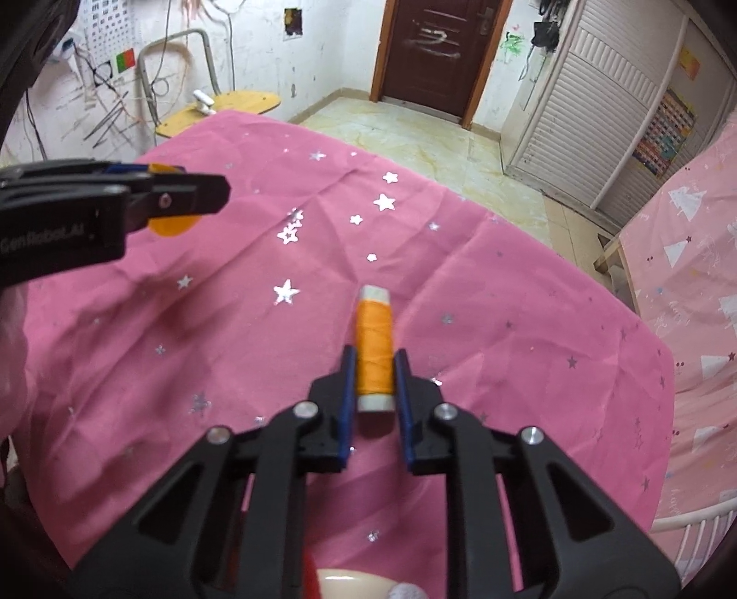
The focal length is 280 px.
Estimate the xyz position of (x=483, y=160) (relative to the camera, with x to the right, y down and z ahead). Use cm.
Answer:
(77.9, -91.6, 174.7)

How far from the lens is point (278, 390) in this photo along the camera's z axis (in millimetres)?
116

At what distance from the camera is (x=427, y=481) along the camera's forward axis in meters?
0.103

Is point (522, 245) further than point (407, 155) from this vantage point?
No

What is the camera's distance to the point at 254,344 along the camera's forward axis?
125 mm

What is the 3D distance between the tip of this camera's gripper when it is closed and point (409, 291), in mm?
47

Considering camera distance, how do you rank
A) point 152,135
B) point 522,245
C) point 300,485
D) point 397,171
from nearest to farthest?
point 300,485, point 522,245, point 397,171, point 152,135

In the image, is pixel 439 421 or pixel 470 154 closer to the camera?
pixel 439 421

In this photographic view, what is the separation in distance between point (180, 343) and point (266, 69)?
1618 millimetres

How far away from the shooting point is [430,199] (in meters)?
0.200

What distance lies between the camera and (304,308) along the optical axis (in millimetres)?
140

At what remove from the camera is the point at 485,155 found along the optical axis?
1.793 meters

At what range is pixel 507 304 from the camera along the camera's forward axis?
0.160 metres

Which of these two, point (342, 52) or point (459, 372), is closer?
point (459, 372)

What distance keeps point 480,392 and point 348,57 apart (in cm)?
260.1

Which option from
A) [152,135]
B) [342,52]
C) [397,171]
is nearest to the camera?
[397,171]

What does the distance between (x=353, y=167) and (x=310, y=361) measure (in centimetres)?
15.3

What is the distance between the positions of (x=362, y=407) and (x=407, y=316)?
0.186 ft

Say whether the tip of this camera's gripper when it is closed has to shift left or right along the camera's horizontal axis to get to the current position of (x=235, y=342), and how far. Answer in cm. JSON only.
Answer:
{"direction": "left", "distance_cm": 6.8}

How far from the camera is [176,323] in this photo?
122 millimetres

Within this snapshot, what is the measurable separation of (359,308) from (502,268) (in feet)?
0.342

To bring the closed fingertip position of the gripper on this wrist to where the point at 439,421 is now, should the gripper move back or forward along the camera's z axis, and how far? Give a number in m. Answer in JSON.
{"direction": "back", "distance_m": 0.056}

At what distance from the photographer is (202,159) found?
0.198 m

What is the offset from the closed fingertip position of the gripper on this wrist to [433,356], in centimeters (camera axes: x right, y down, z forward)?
(2.9, -0.4, 0.7)

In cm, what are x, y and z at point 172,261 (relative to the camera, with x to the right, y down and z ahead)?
(-12.3, -1.8, 14.1)

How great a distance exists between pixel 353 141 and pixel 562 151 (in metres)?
1.375

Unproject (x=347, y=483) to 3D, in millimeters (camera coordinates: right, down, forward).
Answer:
(-11, 81, 98)
